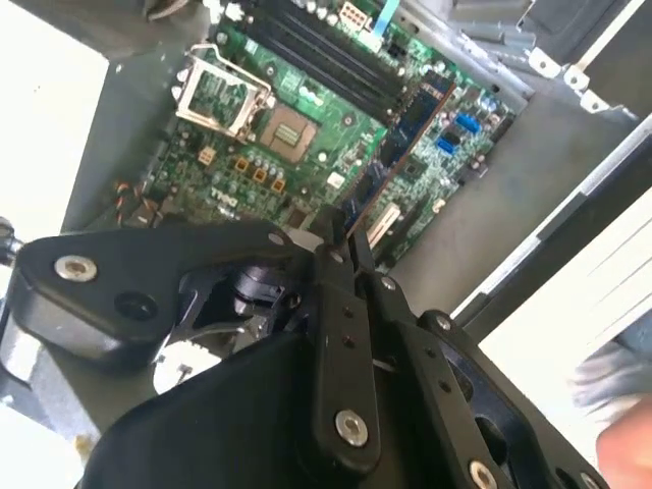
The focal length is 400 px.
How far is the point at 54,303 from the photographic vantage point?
6.3cm

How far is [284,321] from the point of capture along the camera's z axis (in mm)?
106

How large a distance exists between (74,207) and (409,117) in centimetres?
21.2

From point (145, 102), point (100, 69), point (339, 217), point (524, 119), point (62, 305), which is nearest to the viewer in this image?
point (62, 305)

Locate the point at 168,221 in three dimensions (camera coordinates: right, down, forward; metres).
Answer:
(-0.125, -0.018, 0.321)

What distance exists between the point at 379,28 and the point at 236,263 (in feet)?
0.848

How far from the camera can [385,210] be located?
1.229ft

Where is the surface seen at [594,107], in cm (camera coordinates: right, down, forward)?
(13.6, -6.9, 20.1)

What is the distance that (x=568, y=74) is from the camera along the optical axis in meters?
0.192

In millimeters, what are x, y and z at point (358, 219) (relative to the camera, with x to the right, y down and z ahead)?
(12, -9, 142)

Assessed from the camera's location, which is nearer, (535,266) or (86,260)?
(86,260)

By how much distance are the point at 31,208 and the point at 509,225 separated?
30.6cm

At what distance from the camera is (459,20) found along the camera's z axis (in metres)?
0.278

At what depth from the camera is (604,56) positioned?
0.672 ft

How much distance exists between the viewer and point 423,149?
0.353 m

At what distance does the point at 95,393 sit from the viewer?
0.205 feet

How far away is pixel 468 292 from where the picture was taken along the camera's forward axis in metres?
0.291

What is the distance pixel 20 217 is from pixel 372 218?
27.1 centimetres

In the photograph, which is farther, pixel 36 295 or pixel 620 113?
pixel 620 113

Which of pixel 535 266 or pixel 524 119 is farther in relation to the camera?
pixel 524 119

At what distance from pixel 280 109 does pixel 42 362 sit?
0.984 feet

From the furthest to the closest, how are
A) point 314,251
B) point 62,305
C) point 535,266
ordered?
point 535,266 → point 314,251 → point 62,305
